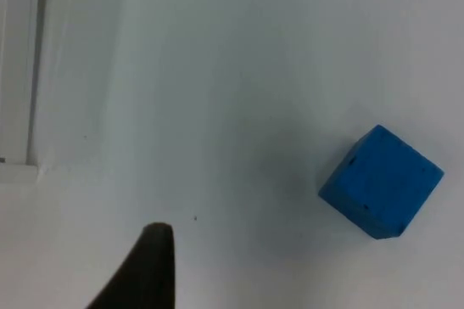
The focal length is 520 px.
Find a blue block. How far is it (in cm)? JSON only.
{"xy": [384, 181], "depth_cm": 31.0}
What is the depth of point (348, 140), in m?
0.37
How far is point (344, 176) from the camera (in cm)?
31.3
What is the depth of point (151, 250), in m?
0.10
